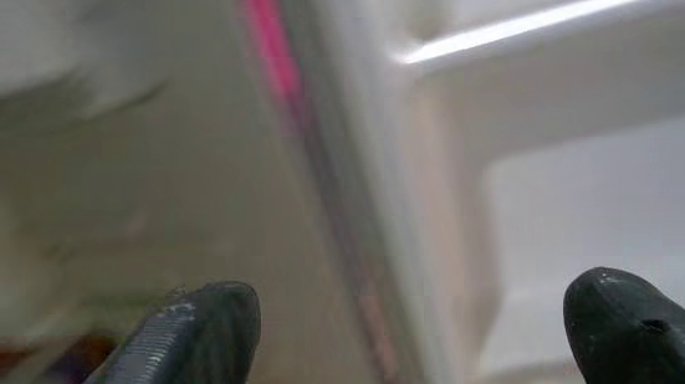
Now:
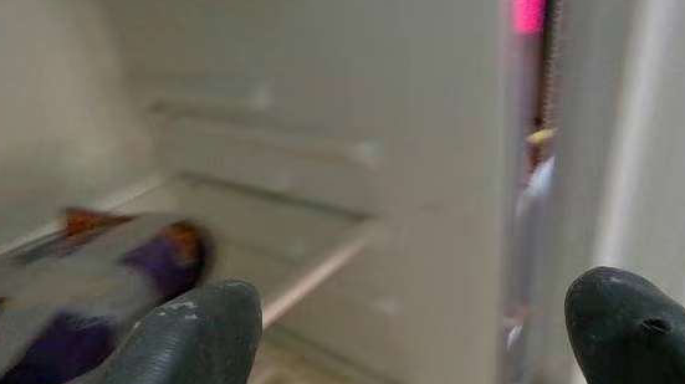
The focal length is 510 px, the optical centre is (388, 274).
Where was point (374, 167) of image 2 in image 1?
[230, 254]
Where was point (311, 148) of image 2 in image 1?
[181, 253]
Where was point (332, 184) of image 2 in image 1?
[204, 276]
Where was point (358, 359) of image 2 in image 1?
out of view
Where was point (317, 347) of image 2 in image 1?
out of view
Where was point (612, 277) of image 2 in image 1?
on the gripper
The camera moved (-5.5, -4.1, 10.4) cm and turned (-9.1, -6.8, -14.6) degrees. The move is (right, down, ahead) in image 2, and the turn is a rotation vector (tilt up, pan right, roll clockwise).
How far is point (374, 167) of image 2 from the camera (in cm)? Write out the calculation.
Match in image 1: (230, 254)
Lens distortion: small
Without the rotation = (230, 254) rotated by (9.1, 6.8, 14.6) degrees = (311, 142)
Parallax in x = 311 - 374 = -63 px
Pixels from centre = 311 - 388 = -77 px
Depth = (focal length * move right - pixels from centre * move ahead) / parallax = (510 * (-5.5) - (-77) * 10.4) / (-63) = (-2805 - (-800.8)) / (-63) = -2004.2 / (-63) = 31.8 cm
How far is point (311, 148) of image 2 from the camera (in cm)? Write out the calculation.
Match in image 1: (181, 253)
Lens distortion: small
Without the rotation = (181, 253) rotated by (9.1, 6.8, 14.6) degrees = (265, 130)
Parallax in x = 265 - 311 = -46 px
Pixels from centre = 265 - 388 = -123 px
Depth = (focal length * move right - pixels from centre * move ahead) / parallax = (510 * (-5.5) - (-123) * 10.4) / (-46) = (-2805 - (-1279.2)) / (-46) = -1525.8 / (-46) = 33.2 cm
